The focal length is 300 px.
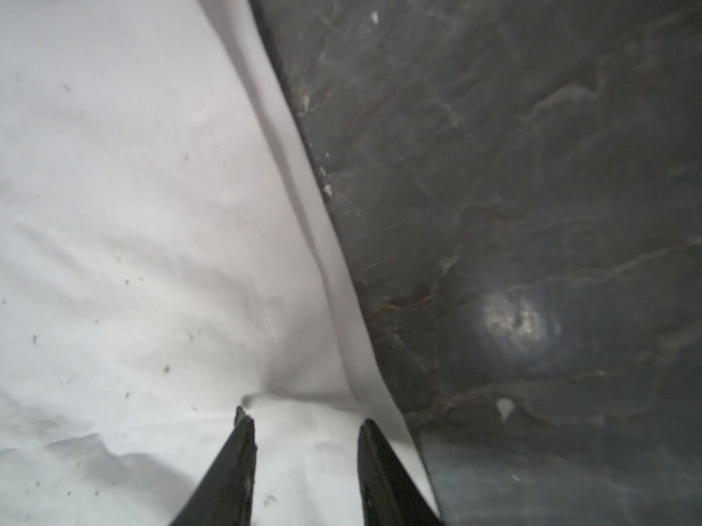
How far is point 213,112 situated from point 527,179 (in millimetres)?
88

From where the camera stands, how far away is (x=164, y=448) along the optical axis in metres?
0.121

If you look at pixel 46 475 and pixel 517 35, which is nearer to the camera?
pixel 517 35

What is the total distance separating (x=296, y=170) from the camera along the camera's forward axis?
0.288ft

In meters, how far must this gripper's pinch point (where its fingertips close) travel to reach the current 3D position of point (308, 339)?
0.026

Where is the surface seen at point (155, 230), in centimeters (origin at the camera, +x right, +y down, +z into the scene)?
(-6.9, -1.1, 9.5)

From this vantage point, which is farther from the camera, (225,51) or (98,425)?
(98,425)

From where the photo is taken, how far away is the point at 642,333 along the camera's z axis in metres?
0.086

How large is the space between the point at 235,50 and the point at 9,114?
9.6 centimetres

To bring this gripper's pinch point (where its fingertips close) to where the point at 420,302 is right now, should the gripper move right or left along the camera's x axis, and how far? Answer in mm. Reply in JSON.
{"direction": "right", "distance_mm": 35}

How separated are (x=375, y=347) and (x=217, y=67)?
9.4 cm

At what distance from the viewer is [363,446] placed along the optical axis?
0.085 meters

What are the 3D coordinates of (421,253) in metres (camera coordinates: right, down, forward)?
(0.019, -0.003, 0.089)

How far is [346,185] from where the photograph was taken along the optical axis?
8.7 cm

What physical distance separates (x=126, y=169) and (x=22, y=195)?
5.7 centimetres

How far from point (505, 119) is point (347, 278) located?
56mm

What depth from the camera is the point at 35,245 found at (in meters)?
0.106

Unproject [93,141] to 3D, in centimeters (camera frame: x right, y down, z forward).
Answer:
(-8.9, -4.0, 9.1)

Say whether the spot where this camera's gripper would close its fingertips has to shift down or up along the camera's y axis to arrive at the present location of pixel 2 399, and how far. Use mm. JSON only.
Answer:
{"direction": "down", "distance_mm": 21}

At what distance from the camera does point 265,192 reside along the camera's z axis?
0.090m

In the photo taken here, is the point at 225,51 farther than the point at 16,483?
No

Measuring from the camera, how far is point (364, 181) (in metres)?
0.086

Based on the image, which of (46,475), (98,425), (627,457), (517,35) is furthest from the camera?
(46,475)

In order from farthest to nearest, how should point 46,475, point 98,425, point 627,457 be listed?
point 46,475 → point 98,425 → point 627,457

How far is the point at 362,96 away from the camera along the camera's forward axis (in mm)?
81

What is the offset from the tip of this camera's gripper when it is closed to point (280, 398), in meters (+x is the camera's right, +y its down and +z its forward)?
(-0.012, -0.003, 0.013)
